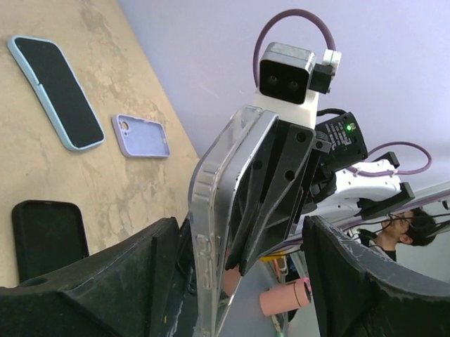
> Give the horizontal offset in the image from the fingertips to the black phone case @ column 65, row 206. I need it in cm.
21.7 to the left
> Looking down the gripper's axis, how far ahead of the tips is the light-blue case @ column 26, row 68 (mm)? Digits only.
253
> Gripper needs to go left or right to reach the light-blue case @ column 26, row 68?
left
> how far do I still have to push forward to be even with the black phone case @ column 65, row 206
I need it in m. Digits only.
0.125
